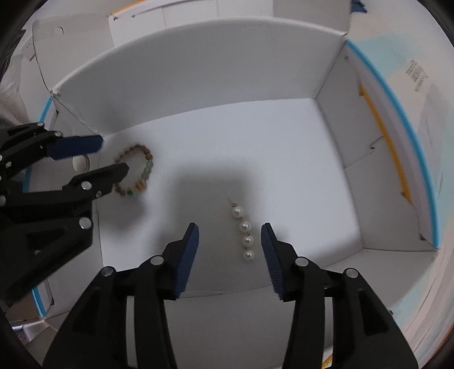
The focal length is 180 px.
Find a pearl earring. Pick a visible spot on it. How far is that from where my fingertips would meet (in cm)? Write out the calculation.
Where the fingertips would meet: pixel (233, 233), depth: about 12.9 cm
Pearl earring: pixel (237, 212), depth: about 17.9 cm
Ahead = object depth - fingertip depth = 17.9 - 12.9 = 5.0 cm
Right of the fingertips: about 0.5 cm
Down from the fingertips: about -0.9 cm
Total distance = sqrt(ahead^2 + right^2 + down^2) = sqrt(5.0^2 + 0.5^2 + (-0.9)^2) = 5.1 cm
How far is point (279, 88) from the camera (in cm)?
19.6
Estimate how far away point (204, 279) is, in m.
0.16
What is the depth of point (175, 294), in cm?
6.3
